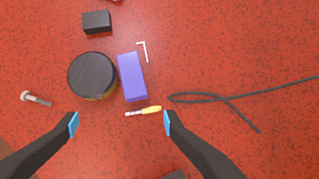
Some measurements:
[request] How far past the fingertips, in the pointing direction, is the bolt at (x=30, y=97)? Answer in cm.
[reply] 20.0cm
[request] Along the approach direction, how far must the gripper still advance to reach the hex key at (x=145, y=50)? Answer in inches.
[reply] 9.3in
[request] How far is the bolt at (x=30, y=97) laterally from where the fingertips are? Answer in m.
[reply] left by 0.177m
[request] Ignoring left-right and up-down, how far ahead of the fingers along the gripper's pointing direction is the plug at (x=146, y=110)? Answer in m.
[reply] 0.168m
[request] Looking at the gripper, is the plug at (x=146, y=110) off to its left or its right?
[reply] right
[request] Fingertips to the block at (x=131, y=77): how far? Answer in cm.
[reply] 17.3cm
